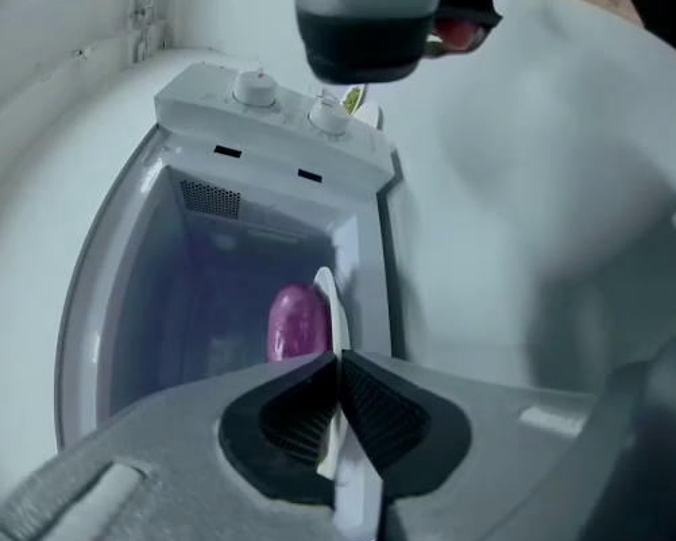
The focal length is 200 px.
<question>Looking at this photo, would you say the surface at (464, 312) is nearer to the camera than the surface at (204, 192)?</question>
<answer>Yes</answer>
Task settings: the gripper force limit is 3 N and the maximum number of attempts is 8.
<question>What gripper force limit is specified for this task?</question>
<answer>The specified gripper force limit is 3 N.</answer>
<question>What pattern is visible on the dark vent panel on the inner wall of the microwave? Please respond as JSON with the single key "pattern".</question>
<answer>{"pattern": "grid of small holes"}</answer>
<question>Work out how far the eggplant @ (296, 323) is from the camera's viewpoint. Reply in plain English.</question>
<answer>Estimated at 14 cm.</answer>
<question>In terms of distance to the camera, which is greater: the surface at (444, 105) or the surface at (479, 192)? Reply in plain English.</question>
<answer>The surface at (444, 105) is more distant.</answer>
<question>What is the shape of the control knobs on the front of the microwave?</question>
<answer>Round, like short cylinders</answer>
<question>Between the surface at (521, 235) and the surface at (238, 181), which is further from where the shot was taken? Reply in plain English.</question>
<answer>It would be the surface at (238, 181).</answer>
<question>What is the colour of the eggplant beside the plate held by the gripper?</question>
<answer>Purple</answer>
